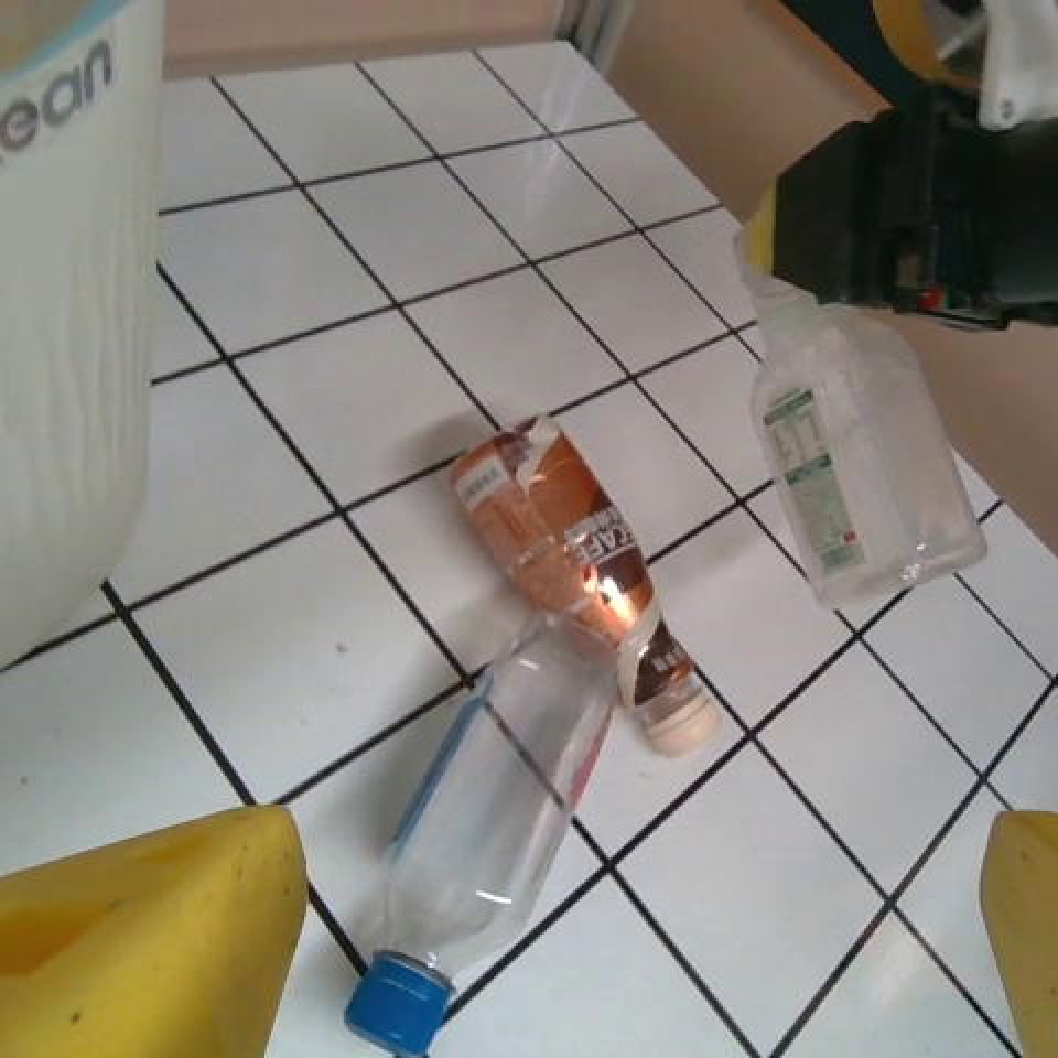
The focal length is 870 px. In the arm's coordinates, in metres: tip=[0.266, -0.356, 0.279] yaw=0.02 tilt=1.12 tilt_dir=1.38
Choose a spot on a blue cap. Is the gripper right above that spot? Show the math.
Blue cap: at (397, 1003)
Where the gripper would land: (326, 1049)
Gap right in the picture ≈ 0.015 m
Gap up in the picture ≈ 0.011 m
Picture right, in the arm's axes = (cos(yaw), sin(yaw)) = (cos(0.02), sin(0.02)) = (1.000, 0.020)
Picture up, in the arm's axes = (-sin(yaw), cos(yaw)) = (-0.020, 1.000)
Move = gap right · picture right + gap up · picture up = 0.015 · (1.000, 0.020) + 0.011 · (-0.020, 1.000) = (0.015, 0.011) m
Target = tip + move = (0.266, -0.356) + (0.015, 0.011) = (0.281, -0.345) m
Length of the move = √(0.015² + 0.011²) = 0.019 m
Lined up (within 0.02 m)? 0.019 < 0.02, so yes
